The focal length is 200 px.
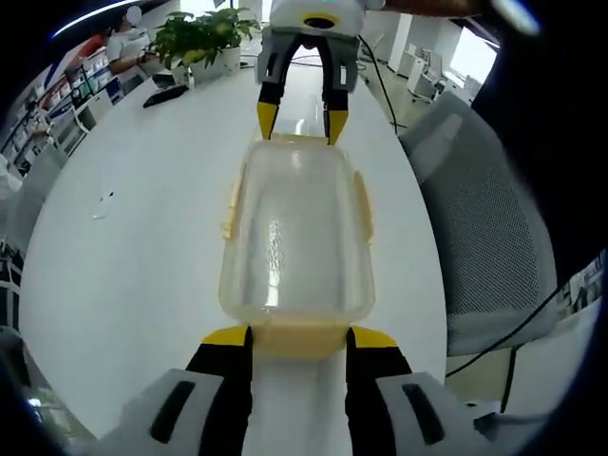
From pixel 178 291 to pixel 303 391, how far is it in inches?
7.28

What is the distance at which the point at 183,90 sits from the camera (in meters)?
0.454

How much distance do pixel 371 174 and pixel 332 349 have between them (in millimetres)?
280

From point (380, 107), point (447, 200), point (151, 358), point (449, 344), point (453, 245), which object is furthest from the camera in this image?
point (380, 107)

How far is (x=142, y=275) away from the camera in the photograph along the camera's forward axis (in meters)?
0.206

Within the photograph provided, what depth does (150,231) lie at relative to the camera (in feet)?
0.771

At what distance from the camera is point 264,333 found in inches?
4.33

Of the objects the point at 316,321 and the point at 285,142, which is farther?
the point at 285,142

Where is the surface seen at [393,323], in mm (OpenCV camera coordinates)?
(111, 105, 206)

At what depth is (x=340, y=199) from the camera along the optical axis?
0.184 meters

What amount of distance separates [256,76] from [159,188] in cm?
24.5

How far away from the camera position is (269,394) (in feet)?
0.532

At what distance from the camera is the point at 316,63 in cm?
62.0

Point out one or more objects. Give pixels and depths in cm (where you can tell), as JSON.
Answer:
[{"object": "grey mesh office chair", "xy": [484, 228]}, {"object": "clear plastic container", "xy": [296, 237]}, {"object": "white table", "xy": [143, 237], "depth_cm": 22.9}, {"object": "end latch", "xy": [298, 340], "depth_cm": 11.3}]

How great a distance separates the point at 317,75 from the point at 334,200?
627mm

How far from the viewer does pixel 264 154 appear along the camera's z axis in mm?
195

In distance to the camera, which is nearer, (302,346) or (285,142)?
(302,346)

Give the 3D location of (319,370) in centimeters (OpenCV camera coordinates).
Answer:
(2.0, 14.4, 17.9)
